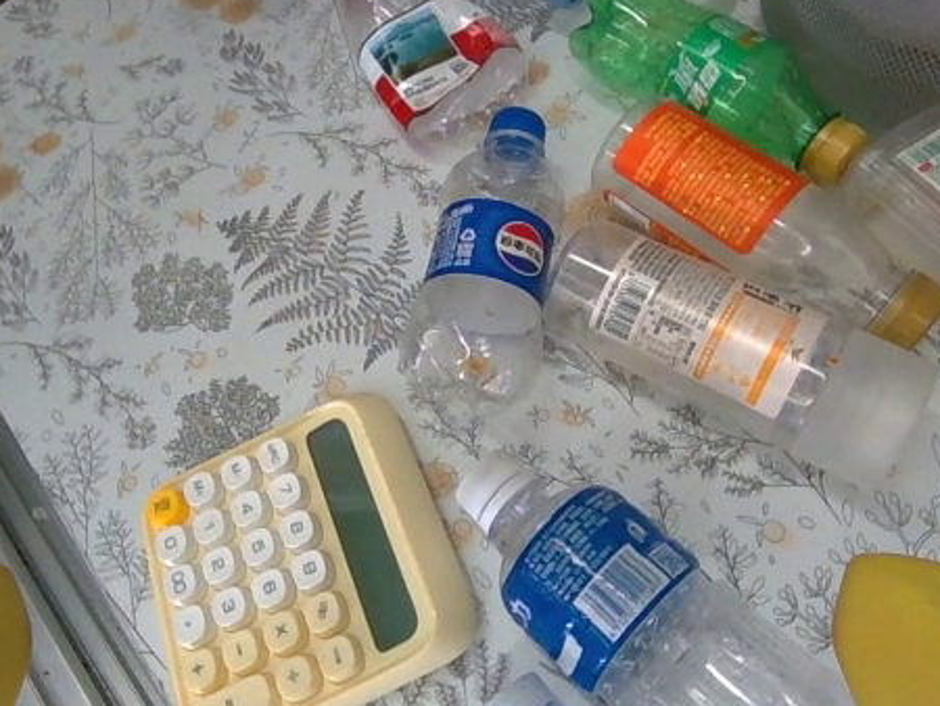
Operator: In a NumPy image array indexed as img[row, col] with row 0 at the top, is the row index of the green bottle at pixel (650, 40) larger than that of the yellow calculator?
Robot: no
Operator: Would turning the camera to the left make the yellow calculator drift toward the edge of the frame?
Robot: no
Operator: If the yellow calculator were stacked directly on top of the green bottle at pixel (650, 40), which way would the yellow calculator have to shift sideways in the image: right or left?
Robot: right
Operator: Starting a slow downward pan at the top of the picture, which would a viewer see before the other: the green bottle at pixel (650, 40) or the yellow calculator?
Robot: the green bottle
